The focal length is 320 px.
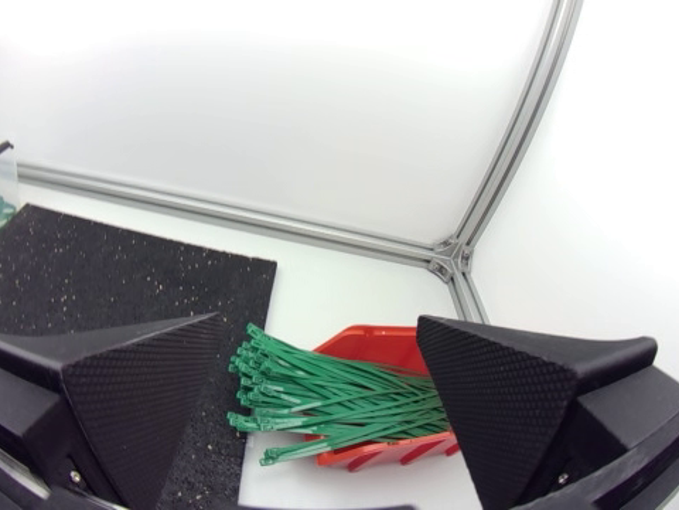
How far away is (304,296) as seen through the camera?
53.0cm

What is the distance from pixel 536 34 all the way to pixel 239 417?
0.729 metres

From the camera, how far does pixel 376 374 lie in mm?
377

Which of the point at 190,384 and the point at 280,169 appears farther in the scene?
the point at 280,169

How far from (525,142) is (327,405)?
0.537 meters

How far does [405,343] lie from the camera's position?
375 millimetres

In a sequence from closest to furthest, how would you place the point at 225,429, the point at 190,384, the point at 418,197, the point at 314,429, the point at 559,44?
1. the point at 190,384
2. the point at 314,429
3. the point at 225,429
4. the point at 559,44
5. the point at 418,197

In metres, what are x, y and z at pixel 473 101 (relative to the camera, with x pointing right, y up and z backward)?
(0.243, 0.270, -0.493)

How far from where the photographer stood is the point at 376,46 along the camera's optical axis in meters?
0.437

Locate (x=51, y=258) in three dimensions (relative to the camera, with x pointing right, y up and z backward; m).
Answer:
(-0.495, -0.014, -0.390)

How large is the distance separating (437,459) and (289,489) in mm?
202

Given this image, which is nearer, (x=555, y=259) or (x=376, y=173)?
(x=555, y=259)

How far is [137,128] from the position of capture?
0.506m

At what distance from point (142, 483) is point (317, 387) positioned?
285 millimetres

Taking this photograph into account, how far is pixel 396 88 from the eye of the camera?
1.590ft

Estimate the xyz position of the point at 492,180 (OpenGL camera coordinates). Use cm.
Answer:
(29.7, 13.9, -55.8)

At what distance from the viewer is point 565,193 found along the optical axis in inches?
15.88

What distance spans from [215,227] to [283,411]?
16.29 inches

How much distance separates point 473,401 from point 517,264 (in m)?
0.515

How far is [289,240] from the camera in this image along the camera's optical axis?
2.072ft

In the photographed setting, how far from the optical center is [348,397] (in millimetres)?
327

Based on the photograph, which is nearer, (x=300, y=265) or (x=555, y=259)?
(x=555, y=259)

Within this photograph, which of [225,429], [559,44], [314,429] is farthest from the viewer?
[559,44]
